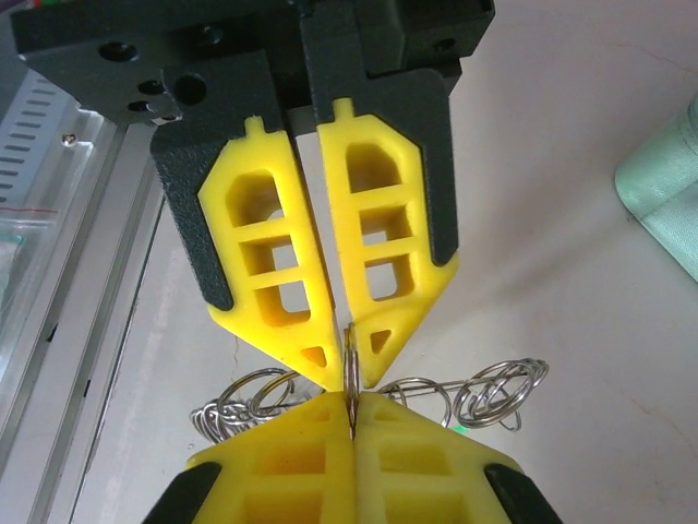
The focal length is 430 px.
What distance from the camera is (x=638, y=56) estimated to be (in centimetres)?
43.8

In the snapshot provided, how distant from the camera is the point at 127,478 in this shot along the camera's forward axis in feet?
0.778

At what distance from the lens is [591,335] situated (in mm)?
305

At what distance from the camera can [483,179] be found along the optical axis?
0.350 m

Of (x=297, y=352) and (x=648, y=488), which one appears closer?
(x=297, y=352)

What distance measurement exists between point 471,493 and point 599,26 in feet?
1.783

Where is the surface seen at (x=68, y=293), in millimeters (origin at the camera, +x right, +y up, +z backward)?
(-181, -20, -275)

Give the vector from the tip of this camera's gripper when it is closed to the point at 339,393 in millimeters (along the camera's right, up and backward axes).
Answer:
(-3, 6, 3)

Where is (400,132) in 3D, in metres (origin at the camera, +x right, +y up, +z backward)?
(0.011, 0.026, -0.086)

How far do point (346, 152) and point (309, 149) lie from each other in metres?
0.267

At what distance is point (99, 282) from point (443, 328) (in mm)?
232

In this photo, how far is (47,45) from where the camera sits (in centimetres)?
7.6

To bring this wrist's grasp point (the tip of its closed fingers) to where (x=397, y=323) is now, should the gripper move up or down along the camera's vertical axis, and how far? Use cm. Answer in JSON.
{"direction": "up", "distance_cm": 2.0}

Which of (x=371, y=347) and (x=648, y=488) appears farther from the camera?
(x=648, y=488)

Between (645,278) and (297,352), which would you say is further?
(645,278)

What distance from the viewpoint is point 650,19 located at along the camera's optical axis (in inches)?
18.32

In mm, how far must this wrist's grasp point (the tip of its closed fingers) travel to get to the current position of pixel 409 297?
29

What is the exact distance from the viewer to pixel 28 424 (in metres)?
0.243

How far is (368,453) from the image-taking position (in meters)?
0.067

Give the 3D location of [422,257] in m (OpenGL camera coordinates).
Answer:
(0.016, 0.001, -0.093)

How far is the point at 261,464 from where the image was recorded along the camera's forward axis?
2.61 inches

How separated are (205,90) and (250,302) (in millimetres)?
44

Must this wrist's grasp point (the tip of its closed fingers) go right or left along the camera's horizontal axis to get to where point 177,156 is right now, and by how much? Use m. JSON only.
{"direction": "left", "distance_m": 0.035}

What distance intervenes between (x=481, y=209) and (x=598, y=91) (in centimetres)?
19.7

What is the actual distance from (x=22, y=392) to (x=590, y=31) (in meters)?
0.582

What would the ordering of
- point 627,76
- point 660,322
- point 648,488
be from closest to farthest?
point 648,488 → point 660,322 → point 627,76

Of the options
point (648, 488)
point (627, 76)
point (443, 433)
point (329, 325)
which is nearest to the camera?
point (443, 433)
